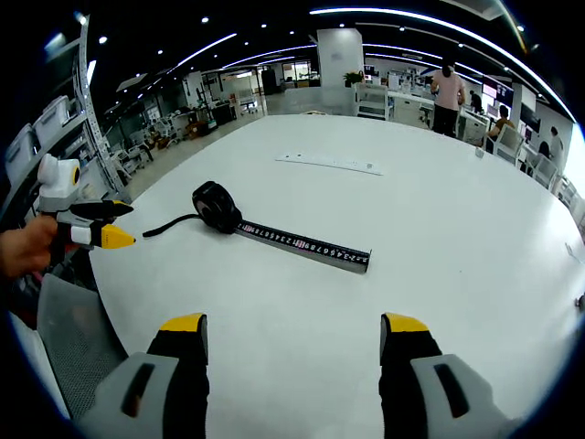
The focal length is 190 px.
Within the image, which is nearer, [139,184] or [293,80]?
[139,184]

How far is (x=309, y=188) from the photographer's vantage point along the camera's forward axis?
405mm

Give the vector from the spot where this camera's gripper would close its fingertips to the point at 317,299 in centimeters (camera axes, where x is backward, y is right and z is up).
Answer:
(-10.4, 2.3, -3.0)

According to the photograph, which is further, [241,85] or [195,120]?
[241,85]

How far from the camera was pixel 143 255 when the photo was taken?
0.315 m

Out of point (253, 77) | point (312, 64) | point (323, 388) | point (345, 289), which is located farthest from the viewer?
point (253, 77)

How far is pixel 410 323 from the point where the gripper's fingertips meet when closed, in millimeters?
73

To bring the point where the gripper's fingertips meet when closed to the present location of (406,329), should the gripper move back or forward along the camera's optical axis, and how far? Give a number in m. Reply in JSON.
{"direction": "back", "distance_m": 0.043}

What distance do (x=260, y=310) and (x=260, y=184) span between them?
29.9 cm

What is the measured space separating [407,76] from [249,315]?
6193 millimetres

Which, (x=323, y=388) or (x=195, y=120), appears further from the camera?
(x=195, y=120)

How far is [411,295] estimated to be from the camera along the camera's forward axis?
0.211 meters

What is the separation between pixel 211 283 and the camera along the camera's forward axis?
0.260m

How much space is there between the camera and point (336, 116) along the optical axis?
889 mm

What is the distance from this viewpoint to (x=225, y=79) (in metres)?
4.325

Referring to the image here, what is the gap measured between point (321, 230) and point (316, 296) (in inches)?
4.67

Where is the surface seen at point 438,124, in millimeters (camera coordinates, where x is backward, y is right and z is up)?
(-1983, 2091, 1487)

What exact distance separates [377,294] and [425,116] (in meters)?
3.387

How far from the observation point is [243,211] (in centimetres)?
37.3

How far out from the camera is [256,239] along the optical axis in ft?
1.022

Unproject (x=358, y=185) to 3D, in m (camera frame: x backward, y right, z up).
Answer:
(-0.399, 0.136, 0.088)

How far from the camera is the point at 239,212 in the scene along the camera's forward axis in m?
0.329

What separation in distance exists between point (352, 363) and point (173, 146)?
525.4 cm

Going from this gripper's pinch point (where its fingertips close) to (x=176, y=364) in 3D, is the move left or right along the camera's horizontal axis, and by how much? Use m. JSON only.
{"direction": "left", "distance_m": 0.056}

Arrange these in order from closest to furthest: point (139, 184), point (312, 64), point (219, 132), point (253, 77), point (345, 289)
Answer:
point (345, 289) < point (139, 184) < point (219, 132) < point (312, 64) < point (253, 77)

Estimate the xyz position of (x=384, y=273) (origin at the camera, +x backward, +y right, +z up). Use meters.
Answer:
(-0.241, 0.121, -0.066)

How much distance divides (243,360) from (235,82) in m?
6.419
